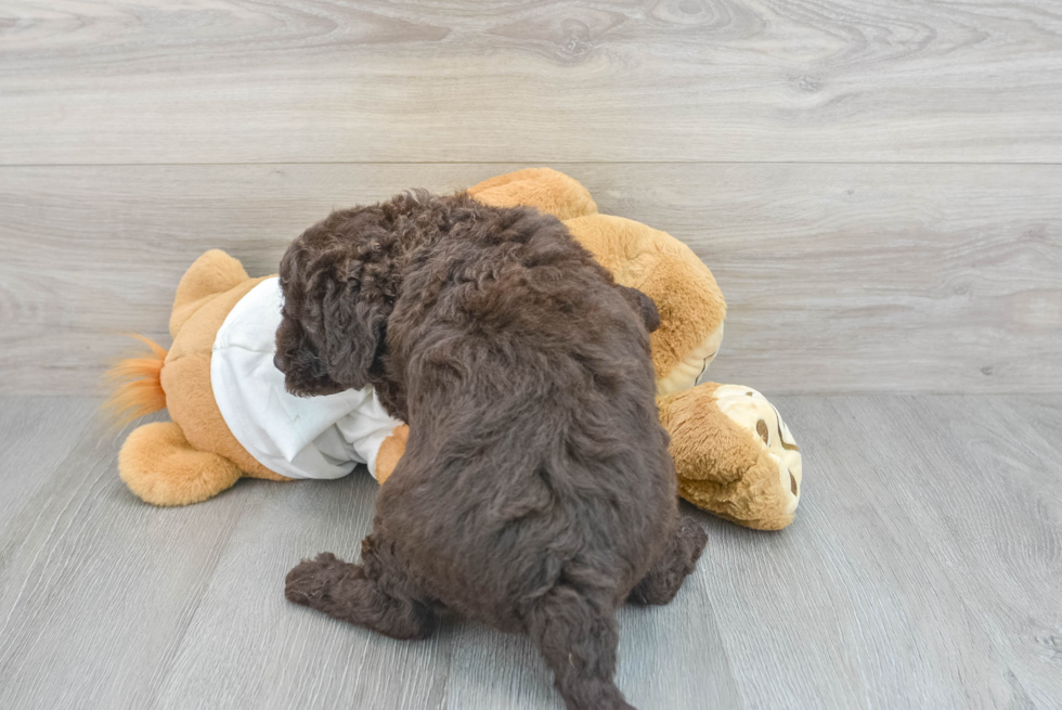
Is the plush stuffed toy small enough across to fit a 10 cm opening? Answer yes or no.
no
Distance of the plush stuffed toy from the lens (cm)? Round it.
64 cm
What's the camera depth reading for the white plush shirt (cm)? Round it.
62 cm
